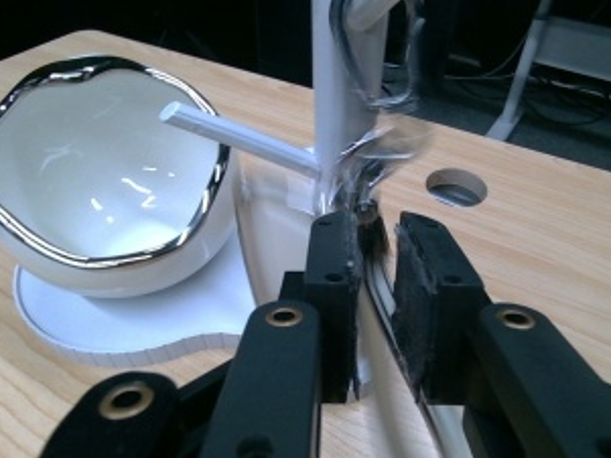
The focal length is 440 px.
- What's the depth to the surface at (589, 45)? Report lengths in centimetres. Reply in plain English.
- The surface at (589, 45) sits 127.1 centimetres from the camera.
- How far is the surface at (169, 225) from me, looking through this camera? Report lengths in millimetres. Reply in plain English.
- The z-distance from the camera to the surface at (169, 225) is 299 millimetres.
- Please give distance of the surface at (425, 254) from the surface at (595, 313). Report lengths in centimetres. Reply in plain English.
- From the surface at (425, 254) to the surface at (595, 313) it is 24.0 centimetres.
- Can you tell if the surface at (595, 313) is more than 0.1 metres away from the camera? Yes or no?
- yes
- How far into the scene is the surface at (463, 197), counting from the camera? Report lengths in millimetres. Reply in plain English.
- In camera coordinates, the surface at (463, 197) has a depth of 348 millimetres.
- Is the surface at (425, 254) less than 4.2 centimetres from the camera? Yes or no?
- no
